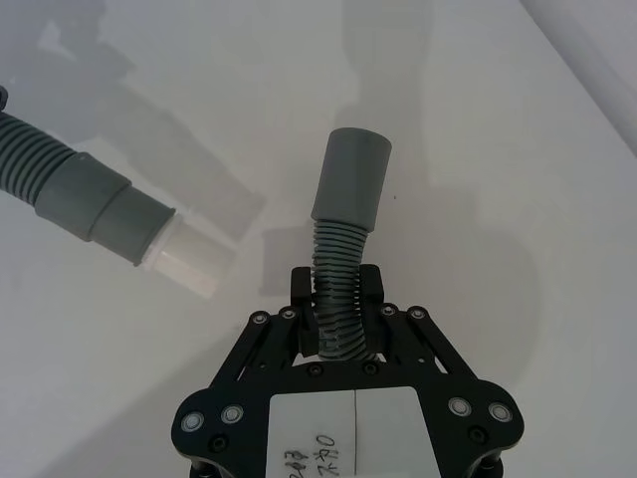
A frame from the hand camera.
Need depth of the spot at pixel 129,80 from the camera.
0.214m
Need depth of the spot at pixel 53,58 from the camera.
0.216m
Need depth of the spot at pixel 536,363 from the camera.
0.185m
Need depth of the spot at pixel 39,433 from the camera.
0.181m
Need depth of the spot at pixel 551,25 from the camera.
0.214m
